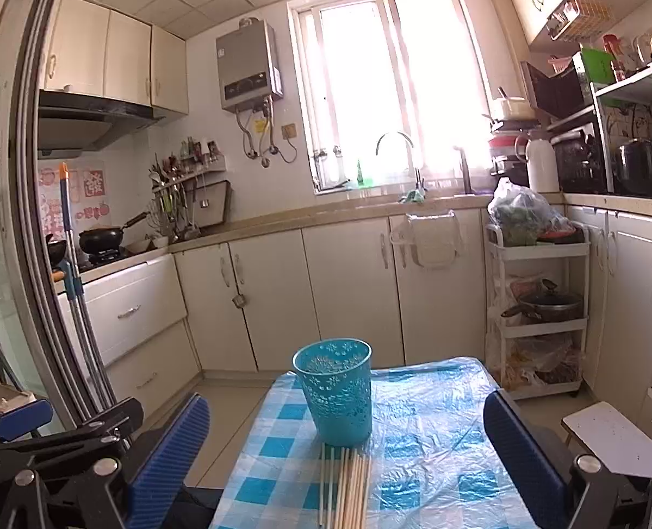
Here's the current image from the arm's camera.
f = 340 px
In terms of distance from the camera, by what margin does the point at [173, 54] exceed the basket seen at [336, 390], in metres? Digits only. 1.33
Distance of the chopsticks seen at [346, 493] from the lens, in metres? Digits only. 0.39
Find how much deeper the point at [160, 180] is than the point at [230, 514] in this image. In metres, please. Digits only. 1.61
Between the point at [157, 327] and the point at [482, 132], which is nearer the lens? point at [157, 327]
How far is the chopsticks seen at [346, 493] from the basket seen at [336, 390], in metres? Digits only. 0.16
